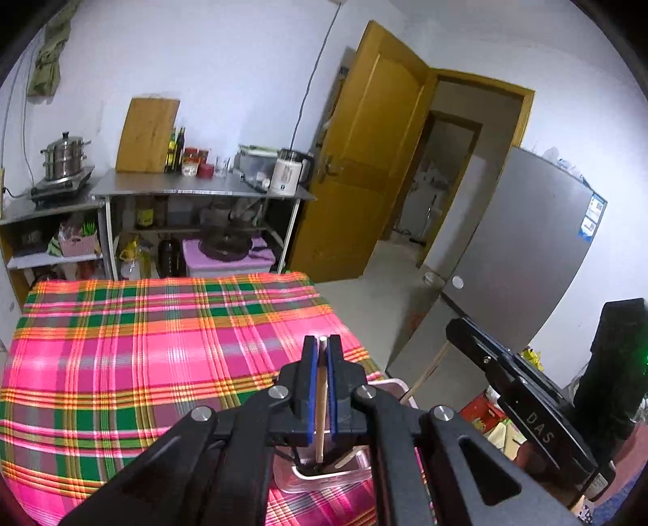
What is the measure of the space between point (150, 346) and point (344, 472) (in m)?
0.349

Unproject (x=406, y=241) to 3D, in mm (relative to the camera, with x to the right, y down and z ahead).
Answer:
(1286, -545, 3558)

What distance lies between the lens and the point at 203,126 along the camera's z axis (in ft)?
3.718

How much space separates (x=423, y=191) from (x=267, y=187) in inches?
115.14

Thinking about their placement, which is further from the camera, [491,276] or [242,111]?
[242,111]

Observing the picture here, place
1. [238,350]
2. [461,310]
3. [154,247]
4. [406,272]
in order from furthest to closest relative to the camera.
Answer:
[406,272], [154,247], [461,310], [238,350]

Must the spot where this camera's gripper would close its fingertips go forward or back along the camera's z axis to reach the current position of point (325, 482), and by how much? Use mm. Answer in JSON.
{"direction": "forward", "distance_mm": 100}

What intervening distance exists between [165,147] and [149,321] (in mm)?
1145

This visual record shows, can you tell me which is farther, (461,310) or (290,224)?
(290,224)

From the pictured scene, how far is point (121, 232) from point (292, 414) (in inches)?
58.58

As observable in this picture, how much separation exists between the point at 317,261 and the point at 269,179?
71.9cm

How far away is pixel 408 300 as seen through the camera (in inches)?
86.14

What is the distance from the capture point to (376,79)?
1123 millimetres

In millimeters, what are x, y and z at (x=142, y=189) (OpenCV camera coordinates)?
(-771, -387, 831)

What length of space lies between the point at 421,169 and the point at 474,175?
1049 millimetres

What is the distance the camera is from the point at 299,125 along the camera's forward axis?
1447 mm

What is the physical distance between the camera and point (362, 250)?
2.033m

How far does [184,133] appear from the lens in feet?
3.589

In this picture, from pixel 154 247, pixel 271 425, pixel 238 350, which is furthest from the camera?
pixel 154 247

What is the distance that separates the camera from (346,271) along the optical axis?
207.0 cm

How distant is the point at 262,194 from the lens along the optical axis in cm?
115.0

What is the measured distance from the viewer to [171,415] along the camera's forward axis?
263mm

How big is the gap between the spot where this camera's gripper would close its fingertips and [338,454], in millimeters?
191

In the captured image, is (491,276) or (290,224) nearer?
(491,276)

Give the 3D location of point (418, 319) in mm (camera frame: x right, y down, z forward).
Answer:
(829, 350, 1959)

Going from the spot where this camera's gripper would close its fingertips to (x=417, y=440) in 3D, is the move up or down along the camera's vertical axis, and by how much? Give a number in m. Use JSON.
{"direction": "down", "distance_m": 0.019}

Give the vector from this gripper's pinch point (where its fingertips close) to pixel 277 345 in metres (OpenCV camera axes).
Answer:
(-0.079, 0.090, 0.316)
